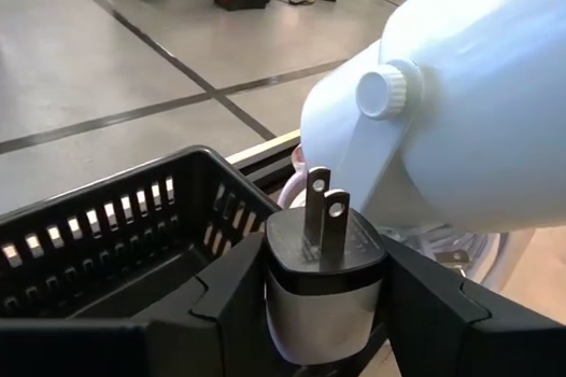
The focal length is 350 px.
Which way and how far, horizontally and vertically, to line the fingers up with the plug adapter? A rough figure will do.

0 cm to the right, 1 cm up

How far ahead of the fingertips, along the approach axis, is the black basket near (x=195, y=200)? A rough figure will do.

7 cm

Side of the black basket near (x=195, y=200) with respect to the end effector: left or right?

Left

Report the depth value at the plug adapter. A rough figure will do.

9 cm

